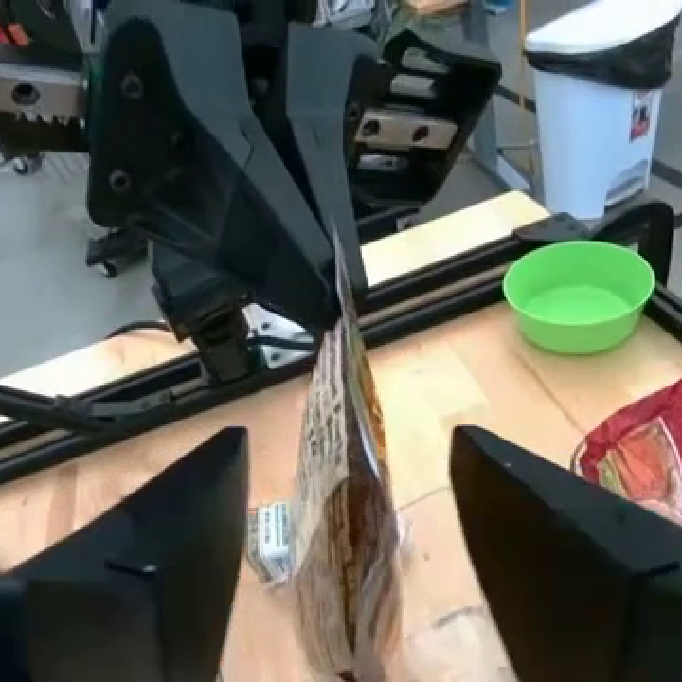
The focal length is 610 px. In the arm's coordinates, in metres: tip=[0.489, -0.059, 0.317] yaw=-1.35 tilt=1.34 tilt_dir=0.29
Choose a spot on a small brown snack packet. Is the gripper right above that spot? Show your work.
Small brown snack packet: pixel (341, 482)
Spot straight below the gripper: (349, 451)
Offset right in the image: about -0.003 m
Offset up in the image: about -0.003 m
Image right, in the arm's axes = (cos(yaw), sin(yaw)) = (cos(-1.35), sin(-1.35)) = (0.219, -0.976)
Image up, in the arm's axes = (-sin(yaw), cos(yaw)) = (0.976, 0.219)
Move = offset right * image right + offset up * image up = -0.003 * (0.219, -0.976) + (-0.003) * (0.976, 0.219) = (-0.004, 0.002) m
Goal = tip + move = (0.489, -0.059) + (-0.004, 0.002) = (0.485, -0.057) m
Length of the move = sqrt((-0.004)^2 + 0.002^2) = 0.004 m
Lined up (within 0.02 m)? 0.004 < 0.02, so yes
